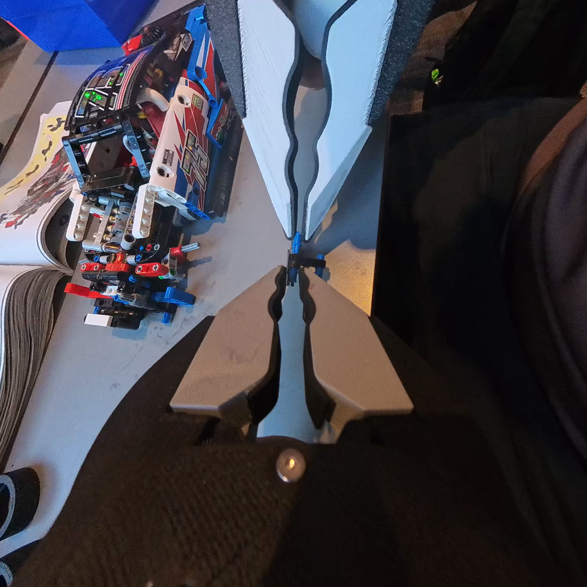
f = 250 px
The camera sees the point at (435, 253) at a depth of 225 millimetres.
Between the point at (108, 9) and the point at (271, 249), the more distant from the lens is the point at (108, 9).
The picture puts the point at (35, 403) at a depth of 215 millimetres.
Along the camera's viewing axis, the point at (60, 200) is 237 millimetres out.
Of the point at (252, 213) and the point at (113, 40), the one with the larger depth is the point at (113, 40).
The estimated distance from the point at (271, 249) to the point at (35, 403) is 248 millimetres.
